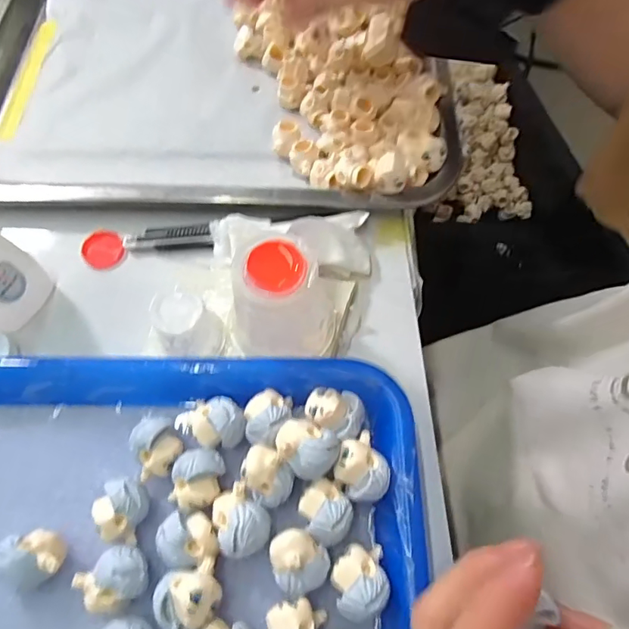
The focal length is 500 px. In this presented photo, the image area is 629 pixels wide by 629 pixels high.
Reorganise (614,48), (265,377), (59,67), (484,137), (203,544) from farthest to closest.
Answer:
(484,137), (59,67), (614,48), (265,377), (203,544)

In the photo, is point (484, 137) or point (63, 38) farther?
point (484, 137)

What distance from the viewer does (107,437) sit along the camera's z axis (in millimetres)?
251

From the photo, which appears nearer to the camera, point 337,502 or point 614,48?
point 337,502

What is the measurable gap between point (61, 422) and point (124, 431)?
0.109ft

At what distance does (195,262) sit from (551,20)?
9.38 inches

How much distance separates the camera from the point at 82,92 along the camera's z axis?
1.182 ft

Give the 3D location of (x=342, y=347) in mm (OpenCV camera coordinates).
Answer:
(15, 19, 280)

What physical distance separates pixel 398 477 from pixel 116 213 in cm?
23.1

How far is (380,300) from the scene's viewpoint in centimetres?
29.4

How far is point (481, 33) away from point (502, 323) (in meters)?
0.237

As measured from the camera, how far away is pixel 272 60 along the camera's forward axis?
1.198 feet

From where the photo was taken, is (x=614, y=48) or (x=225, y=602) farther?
(x=614, y=48)

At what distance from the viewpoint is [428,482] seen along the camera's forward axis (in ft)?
0.843

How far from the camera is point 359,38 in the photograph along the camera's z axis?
360 mm

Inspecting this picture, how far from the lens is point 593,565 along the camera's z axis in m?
0.239

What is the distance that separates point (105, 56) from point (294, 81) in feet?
0.509

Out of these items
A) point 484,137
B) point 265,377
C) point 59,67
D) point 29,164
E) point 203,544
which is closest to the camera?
point 203,544

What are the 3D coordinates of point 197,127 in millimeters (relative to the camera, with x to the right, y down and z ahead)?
(-85, -134, 351)

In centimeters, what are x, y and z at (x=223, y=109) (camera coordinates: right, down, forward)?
(-6.7, -15.0, 35.9)

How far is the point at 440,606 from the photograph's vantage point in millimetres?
174

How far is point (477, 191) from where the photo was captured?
2.054ft

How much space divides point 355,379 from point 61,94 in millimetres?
310
